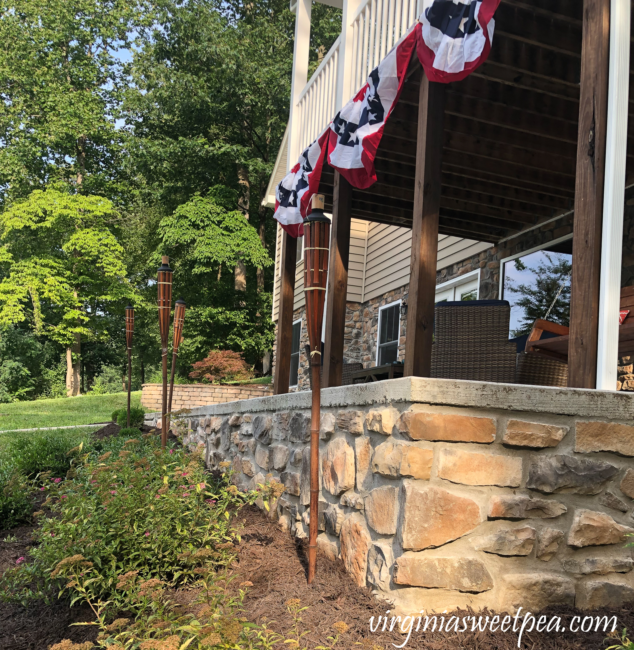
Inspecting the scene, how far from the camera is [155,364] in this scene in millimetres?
28062

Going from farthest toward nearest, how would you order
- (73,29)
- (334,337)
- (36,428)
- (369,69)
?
(73,29) > (36,428) > (369,69) > (334,337)

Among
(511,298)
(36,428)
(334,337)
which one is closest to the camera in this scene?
(334,337)

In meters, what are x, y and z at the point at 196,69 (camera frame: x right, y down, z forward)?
(-4.07, -8.61, 20.66)

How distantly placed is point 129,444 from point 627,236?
15.8ft

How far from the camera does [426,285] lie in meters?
3.29

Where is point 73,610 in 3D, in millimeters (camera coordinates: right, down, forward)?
(-1320, 1550, 3324)

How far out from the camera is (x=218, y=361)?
16.9 m

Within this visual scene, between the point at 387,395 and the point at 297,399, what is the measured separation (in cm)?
144

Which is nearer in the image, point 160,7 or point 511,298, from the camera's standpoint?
point 511,298

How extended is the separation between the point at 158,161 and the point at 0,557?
17.1 meters

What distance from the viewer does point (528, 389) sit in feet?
9.02

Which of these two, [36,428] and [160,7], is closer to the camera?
[36,428]

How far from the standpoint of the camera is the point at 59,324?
21.2 metres

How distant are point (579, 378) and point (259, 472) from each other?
9.43ft

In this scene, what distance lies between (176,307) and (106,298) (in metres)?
15.7

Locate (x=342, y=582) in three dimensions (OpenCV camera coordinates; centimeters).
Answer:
(12, 128, 304)

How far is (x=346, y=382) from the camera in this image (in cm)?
687

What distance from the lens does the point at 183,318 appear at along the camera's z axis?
6.71 meters

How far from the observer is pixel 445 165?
5.27 meters

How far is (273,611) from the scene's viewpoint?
2.81 metres

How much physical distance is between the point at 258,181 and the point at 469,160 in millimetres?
17347

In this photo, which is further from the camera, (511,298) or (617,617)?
(511,298)
